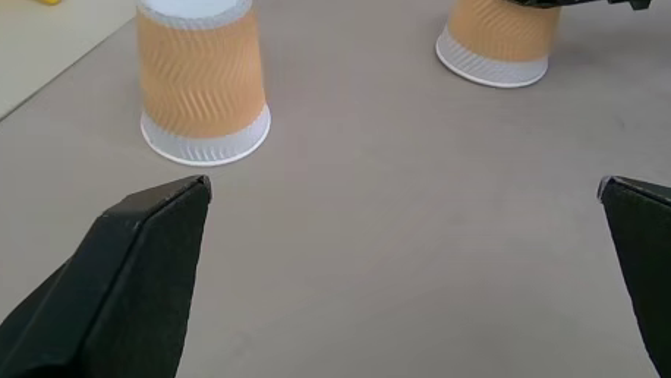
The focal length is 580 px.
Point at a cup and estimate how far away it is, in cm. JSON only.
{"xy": [205, 113], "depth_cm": 28.9}
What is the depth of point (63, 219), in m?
0.273
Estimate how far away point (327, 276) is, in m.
0.266
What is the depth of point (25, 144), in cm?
30.3
